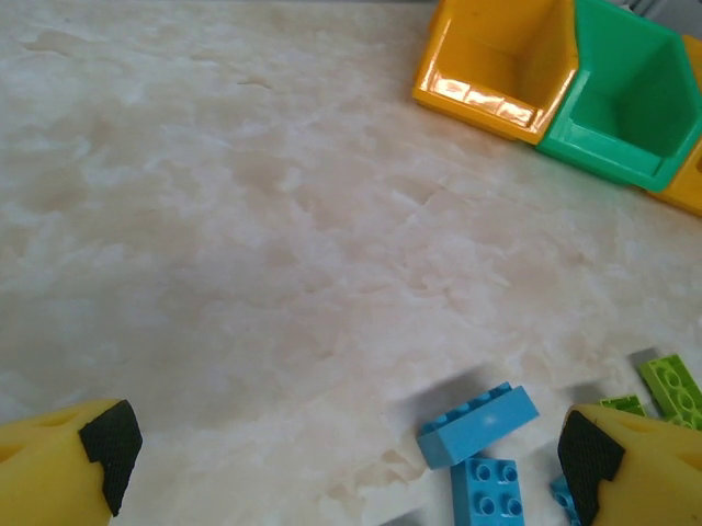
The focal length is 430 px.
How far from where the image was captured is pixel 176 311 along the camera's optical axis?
0.841 ft

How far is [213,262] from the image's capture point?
278mm

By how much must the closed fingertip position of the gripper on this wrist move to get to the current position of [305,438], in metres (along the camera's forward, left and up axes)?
(0.147, 0.022, -0.062)

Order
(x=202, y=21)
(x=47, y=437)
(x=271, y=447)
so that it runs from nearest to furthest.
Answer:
(x=47, y=437)
(x=271, y=447)
(x=202, y=21)

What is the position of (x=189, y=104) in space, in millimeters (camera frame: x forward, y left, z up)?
(336, 121, 127)

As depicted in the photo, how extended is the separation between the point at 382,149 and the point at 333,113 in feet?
0.174

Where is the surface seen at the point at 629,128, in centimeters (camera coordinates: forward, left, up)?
(44.6, -29.8, 14.4)

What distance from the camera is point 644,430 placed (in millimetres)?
77

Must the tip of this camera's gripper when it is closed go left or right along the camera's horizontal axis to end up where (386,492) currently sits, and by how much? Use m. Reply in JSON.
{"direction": "right", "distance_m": 0.023}

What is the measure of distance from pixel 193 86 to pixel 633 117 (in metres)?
0.436

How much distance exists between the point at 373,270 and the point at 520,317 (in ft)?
0.377

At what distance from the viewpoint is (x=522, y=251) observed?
13.65 inches

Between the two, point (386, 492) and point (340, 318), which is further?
point (340, 318)

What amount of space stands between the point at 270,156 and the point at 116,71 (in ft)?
0.457

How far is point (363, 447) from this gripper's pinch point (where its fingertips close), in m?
0.167

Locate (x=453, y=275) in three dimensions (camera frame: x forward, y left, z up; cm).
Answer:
(31.9, -8.1, -0.7)

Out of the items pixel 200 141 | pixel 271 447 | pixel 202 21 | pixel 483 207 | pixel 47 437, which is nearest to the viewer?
pixel 47 437

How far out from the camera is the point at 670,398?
0.302 m

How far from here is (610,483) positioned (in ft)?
0.255

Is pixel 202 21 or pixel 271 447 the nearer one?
pixel 271 447

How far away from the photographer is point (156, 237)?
276mm

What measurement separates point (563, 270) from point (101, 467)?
0.350 meters

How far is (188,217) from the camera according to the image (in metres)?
0.289

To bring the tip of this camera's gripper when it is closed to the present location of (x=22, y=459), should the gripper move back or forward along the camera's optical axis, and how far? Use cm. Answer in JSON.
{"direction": "back", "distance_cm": 2.8}

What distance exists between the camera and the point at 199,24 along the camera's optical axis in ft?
1.259

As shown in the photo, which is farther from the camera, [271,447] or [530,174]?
[530,174]

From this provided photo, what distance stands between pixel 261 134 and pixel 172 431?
0.224 metres
